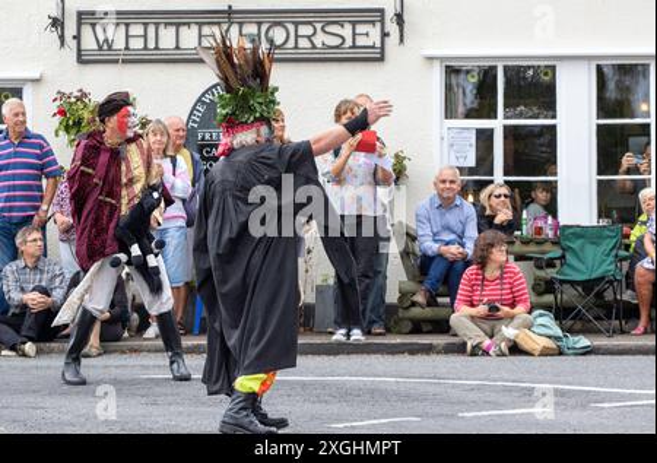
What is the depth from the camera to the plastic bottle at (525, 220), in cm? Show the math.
Edge pixels: (524, 209), (525, 236)
Real span across the view ≈ 29.0 cm
Apparent span = √((525 − 524)² + (236 − 209)²) = 27 px
Focal length ≈ 1720 px
Distance from the camera = focal length × real span ÷ apparent span = 1720 × 29.0 ÷ 27 = 1847.4 cm
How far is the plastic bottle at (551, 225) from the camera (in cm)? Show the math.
Edge pixels: (551, 215), (550, 239)
Real span across the view ≈ 24.6 cm
Apparent span = √((551 − 550)² + (239 − 215)²) = 24 px
Distance from the camera = focal length × real span ÷ apparent span = 1720 × 24.6 ÷ 24 = 1763.0 cm
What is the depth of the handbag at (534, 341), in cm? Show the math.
Edge pixels: (515, 336), (559, 354)
Real span across the view ≈ 41.6 cm
Apparent span = √((559 − 515)² + (354 − 336)²) = 48 px
Distance from the camera = focal length × real span ÷ apparent span = 1720 × 41.6 ÷ 48 = 1490.7 cm
